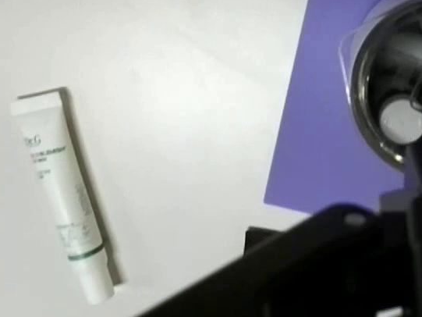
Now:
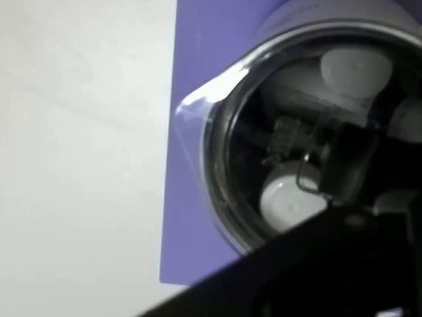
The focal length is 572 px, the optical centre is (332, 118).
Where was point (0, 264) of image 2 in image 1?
[142, 176]
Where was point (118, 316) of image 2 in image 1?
[226, 229]
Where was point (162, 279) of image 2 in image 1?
[265, 201]
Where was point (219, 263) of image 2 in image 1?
[312, 193]
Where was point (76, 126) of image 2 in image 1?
[219, 71]
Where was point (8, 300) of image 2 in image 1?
[142, 207]
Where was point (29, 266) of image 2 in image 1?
[164, 180]
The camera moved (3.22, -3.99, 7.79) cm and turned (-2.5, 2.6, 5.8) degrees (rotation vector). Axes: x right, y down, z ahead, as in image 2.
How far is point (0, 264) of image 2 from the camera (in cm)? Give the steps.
Same point in image 1: (142, 176)
Lens distortion: small
With the camera's turn undone = (142, 176) rotated by (2.5, -2.6, -5.8) degrees = (119, 172)
Shift in x = 119 - 0 = 119 px
Pixels from centre = 119 - 332 = -213 px
Depth = (focal length * move right - pixels from centre * move ahead) / shift = (572 * 3.22 - (-213) * 7.79) / 119 = (1841.84 - (-1659.27)) / 119 = 3501.11 / 119 = 29.4 cm
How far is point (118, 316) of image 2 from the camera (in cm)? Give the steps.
Same point in image 1: (226, 229)
Lens distortion: small
With the camera's turn undone = (226, 229) rotated by (2.5, -2.6, -5.8) degrees = (210, 216)
Shift in y = 216 - 316 = -100 px
Pixels from centre = 216 - 118 = 98 px
Depth = (focal length * move down - pixels from centre * move ahead) / shift = (572 * (-3.99) - 98 * 7.79) / (-100) = (-2282.28 - 763.42) / (-100) = -3045.7 / (-100) = 30.5 cm
